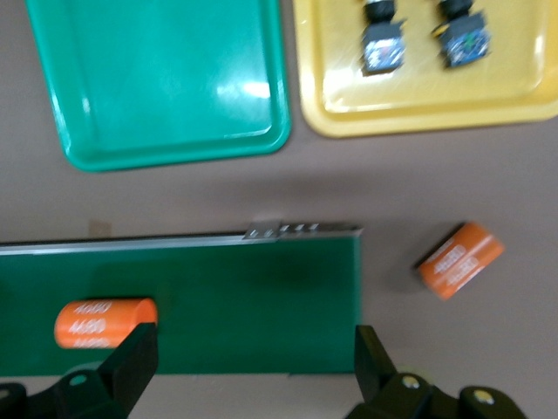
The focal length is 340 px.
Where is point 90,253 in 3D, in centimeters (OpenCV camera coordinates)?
(-19.7, 4.4, 34.5)

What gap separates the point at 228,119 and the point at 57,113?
18.3 cm

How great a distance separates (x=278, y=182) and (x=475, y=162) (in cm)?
21.4

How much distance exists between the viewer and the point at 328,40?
345 mm

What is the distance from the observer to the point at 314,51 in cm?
33.6

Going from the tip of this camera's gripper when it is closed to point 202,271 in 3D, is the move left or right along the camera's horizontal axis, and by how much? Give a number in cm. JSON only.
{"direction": "left", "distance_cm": 6.8}

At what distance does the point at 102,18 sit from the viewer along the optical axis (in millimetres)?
356

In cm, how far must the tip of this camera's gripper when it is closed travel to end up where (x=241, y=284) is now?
18.0

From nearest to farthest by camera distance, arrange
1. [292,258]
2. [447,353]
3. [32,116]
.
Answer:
[292,258] < [32,116] < [447,353]

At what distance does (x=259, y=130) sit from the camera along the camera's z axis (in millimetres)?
369

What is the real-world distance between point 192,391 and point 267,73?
0.417 metres

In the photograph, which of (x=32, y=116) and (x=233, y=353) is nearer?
(x=233, y=353)

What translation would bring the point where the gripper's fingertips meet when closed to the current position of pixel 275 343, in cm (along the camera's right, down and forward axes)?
(0.5, 7.9, 18.9)

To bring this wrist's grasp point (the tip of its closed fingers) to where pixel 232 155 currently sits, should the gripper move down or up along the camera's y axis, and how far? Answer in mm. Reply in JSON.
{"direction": "up", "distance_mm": 118}

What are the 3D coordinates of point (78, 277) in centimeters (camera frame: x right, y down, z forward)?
(-21.3, 7.0, 35.2)

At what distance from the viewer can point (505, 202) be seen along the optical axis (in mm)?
368

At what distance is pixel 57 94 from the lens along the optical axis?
357mm

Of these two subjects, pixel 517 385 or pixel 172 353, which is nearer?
pixel 172 353

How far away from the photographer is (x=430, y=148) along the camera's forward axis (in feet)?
1.184

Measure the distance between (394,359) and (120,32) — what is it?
0.495m

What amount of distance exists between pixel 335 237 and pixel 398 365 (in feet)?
0.713

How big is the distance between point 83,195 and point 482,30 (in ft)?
1.507

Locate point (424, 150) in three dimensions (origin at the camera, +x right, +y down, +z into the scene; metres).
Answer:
(0.154, -0.065, 0.362)

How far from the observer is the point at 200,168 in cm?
38.5

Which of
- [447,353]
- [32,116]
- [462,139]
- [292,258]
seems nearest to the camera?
[292,258]

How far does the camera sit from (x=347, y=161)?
370mm

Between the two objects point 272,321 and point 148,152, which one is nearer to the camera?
point 272,321
